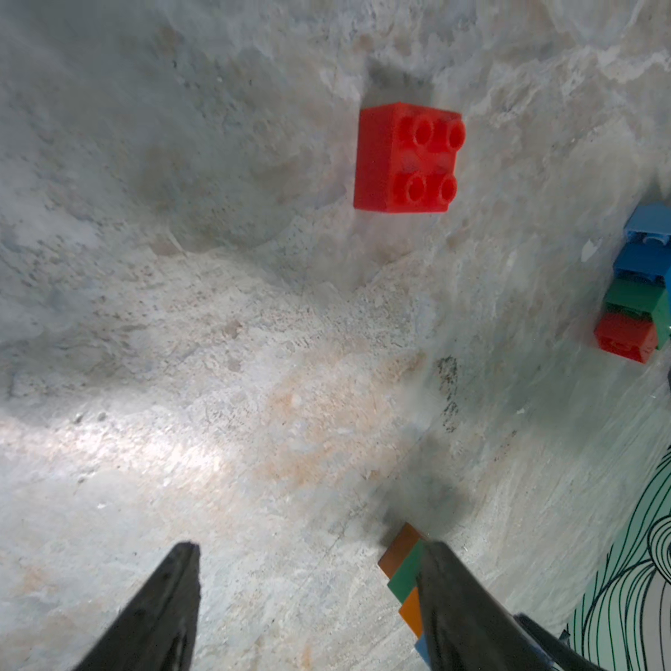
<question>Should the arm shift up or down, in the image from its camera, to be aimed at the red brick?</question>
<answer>up</answer>
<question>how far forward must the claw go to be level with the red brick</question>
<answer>about 0.078 m</answer>
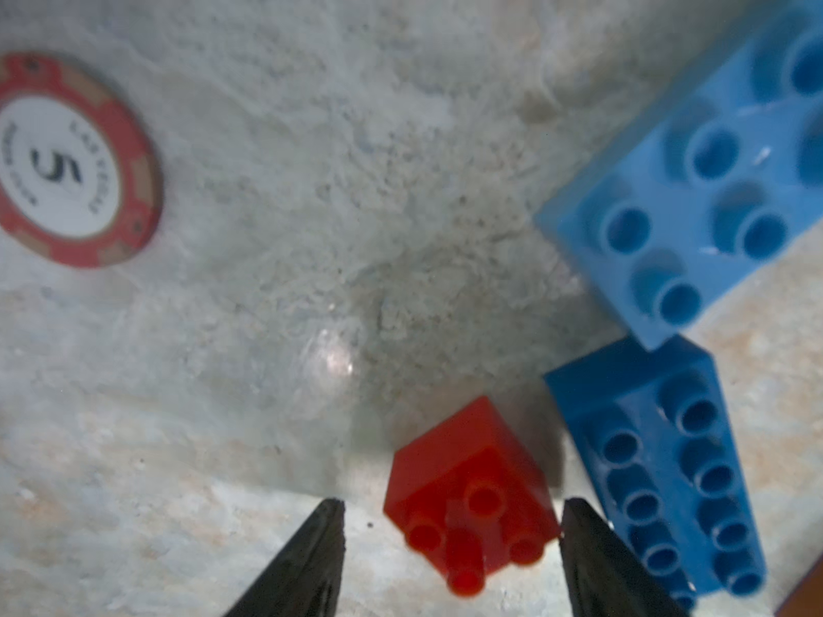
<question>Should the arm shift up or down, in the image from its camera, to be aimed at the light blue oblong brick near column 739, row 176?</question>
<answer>up</answer>
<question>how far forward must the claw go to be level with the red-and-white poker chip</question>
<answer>about 0.018 m</answer>
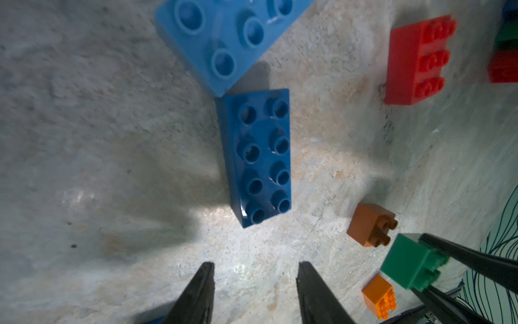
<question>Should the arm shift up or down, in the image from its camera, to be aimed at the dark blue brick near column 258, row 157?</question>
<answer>up</answer>
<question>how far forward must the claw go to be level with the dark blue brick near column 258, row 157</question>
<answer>about 0.014 m</answer>
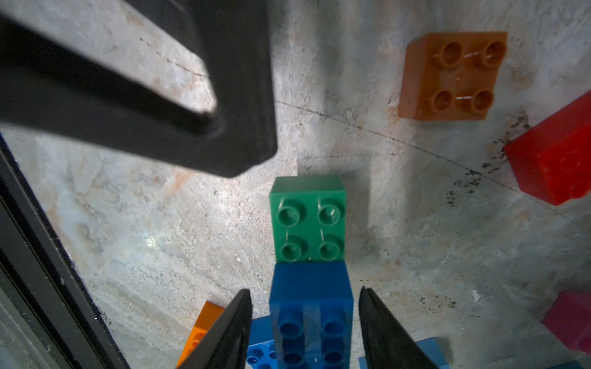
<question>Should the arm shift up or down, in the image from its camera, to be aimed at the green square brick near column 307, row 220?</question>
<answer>up</answer>
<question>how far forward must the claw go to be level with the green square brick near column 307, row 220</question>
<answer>about 0.008 m</answer>
